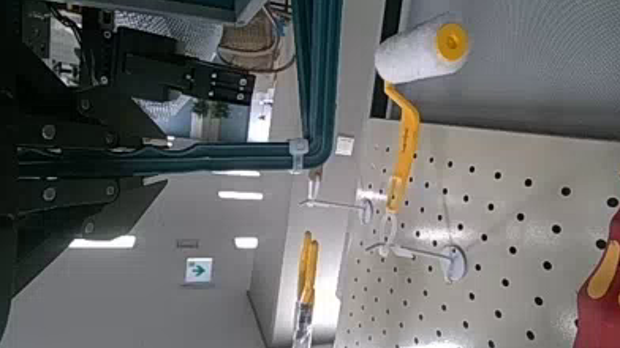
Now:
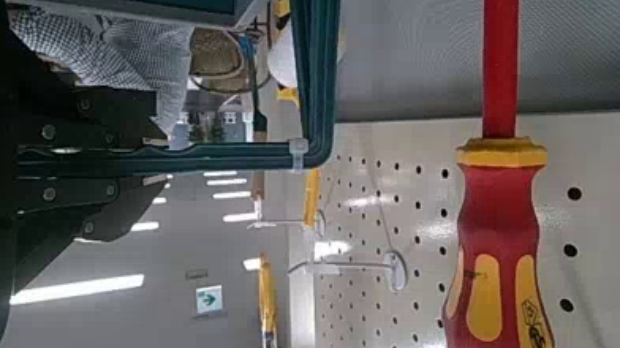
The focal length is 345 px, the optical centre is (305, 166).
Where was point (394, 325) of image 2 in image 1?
[442, 311]
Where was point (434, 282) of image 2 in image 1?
[497, 277]
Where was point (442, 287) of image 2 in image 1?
[506, 282]
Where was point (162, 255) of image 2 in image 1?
[158, 220]
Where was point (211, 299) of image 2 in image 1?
[200, 270]
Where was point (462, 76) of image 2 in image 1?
[554, 97]
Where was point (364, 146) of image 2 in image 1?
[434, 146]
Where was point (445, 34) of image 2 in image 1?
[541, 56]
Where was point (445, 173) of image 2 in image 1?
[528, 182]
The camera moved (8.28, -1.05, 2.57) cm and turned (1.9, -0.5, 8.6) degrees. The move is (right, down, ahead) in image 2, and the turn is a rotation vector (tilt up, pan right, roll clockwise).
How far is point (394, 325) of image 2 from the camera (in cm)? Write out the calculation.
In image 1: (442, 311)
Lens distortion: small
Corrected for the turn = (442, 311) rotated by (-1.9, 0.5, -8.6) degrees = (469, 302)
Parallax in x = 469 - 394 = 75 px
Pixels from centre = 469 - 305 = 164 px
Depth = (focal length * move right - pixels from centre * move ahead) / parallax = (345 * 8.28 - 164 * 2.57) / 75 = (2856.6 - 421.48) / 75 = 2435.12 / 75 = 32.5 cm
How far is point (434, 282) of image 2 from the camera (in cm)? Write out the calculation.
In image 1: (497, 277)
Lens distortion: small
Corrected for the turn = (497, 277) rotated by (-1.9, 0.5, -8.6) degrees = (518, 260)
Parallax in x = 518 - 434 = 84 px
Pixels from centre = 518 - 305 = 213 px
Depth = (focal length * move right - pixels from centre * move ahead) / parallax = (345 * 8.28 - 213 * 2.57) / 84 = (2856.6 - 547.41) / 84 = 2309.19 / 84 = 27.5 cm
